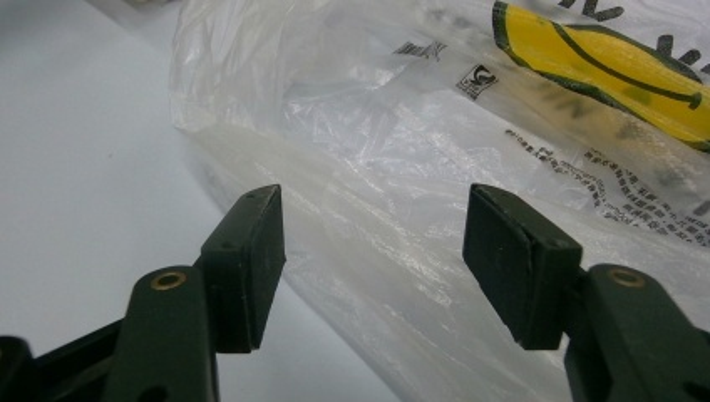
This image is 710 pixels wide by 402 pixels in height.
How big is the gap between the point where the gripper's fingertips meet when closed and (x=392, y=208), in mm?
57

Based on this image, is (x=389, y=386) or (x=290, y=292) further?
(x=290, y=292)

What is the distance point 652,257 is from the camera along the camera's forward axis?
0.129 meters

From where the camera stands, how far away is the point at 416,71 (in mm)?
206

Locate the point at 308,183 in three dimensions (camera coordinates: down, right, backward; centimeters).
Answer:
(-0.9, -2.3, -18.6)

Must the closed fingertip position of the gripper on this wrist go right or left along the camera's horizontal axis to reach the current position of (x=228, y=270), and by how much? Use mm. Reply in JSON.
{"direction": "left", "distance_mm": 34}

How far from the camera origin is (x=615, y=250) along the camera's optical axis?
5.03 inches

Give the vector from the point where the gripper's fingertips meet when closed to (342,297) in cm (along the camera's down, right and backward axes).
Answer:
(3.3, -1.4, -4.3)

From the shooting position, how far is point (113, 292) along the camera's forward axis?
0.571 ft

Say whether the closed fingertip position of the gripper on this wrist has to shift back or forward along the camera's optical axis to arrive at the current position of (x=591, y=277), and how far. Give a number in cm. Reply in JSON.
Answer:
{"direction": "back", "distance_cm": 4.4}

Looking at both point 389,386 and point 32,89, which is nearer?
point 389,386

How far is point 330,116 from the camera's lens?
20.4 centimetres

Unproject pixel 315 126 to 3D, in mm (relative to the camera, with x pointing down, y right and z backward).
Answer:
(-42, -21, -203)

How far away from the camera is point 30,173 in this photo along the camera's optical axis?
0.726 ft

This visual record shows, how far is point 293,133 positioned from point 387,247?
8.7 cm

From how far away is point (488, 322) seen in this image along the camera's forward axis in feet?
0.451

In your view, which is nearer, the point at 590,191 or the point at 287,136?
the point at 590,191

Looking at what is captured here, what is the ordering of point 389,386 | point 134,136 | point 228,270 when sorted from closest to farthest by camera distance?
point 228,270 → point 389,386 → point 134,136

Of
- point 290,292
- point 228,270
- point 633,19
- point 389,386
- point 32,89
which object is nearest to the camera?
point 228,270

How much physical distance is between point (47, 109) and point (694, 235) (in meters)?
0.367

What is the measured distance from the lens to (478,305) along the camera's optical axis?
0.141 meters

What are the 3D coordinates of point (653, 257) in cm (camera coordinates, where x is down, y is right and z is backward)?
(2.0, 10.7, -12.9)

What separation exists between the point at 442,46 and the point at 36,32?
334 millimetres

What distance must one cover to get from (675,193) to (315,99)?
0.175 m

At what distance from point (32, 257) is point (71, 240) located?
0.068 ft

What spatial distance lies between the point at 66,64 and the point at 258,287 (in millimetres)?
304

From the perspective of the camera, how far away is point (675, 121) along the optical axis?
0.483 ft
